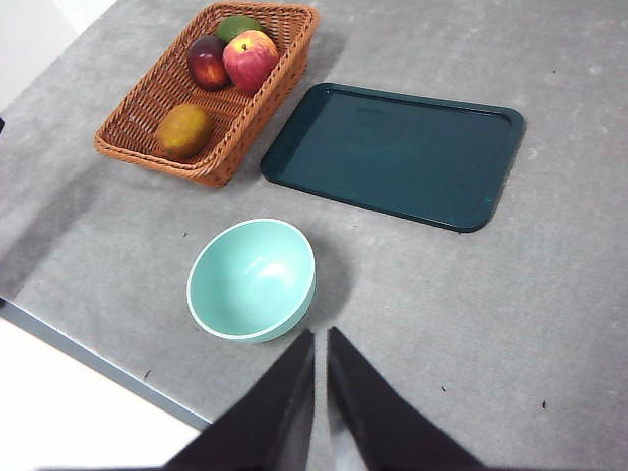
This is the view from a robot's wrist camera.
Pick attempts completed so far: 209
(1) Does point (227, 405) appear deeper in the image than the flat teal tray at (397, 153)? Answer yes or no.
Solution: No.
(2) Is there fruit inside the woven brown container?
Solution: Yes, there is fruit inside the woven brown container.
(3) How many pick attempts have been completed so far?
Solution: 209 pick attempts have been completed so far.
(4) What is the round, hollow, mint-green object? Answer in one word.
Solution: Bowl
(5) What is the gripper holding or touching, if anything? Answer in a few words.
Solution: Nothing that can be seen
